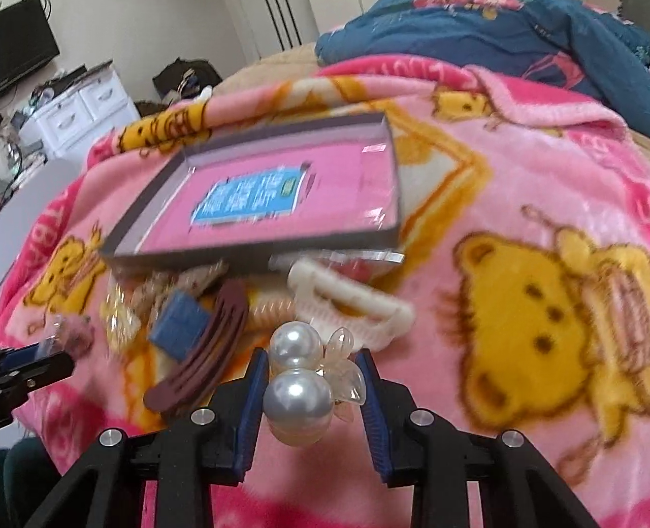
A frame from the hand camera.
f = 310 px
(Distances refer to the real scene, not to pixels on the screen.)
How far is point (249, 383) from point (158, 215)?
~35 centimetres

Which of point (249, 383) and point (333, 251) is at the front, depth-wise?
point (249, 383)

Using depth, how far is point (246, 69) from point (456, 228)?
~129 centimetres

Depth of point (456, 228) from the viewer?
~24 centimetres

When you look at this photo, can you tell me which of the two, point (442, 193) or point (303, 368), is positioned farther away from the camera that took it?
point (442, 193)

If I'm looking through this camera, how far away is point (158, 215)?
~37 centimetres

